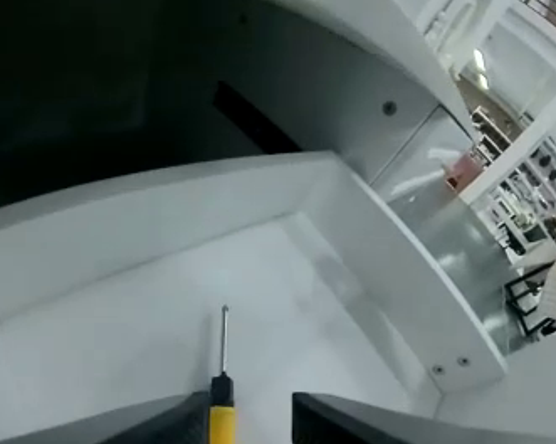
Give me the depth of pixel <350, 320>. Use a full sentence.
Seen from the camera, pixel <350, 320> lies at a depth of 23.7 centimeters.
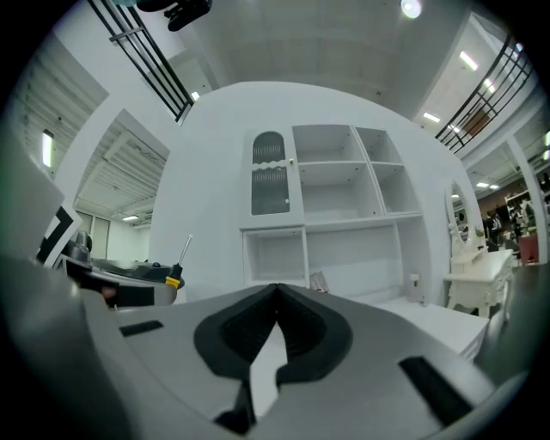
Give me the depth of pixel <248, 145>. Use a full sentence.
Seen from the camera, pixel <248, 145> lies at a depth of 72.2 centimeters.
